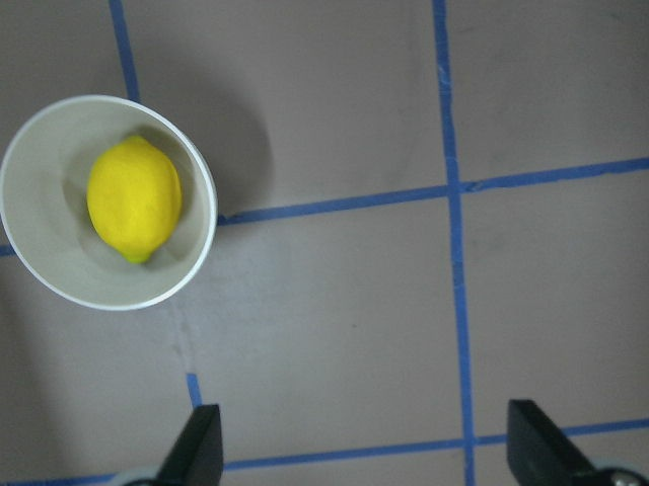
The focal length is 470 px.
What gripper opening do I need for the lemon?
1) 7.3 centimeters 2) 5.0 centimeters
1) 7.3 centimeters
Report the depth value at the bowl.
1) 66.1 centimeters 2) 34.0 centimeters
2) 34.0 centimeters
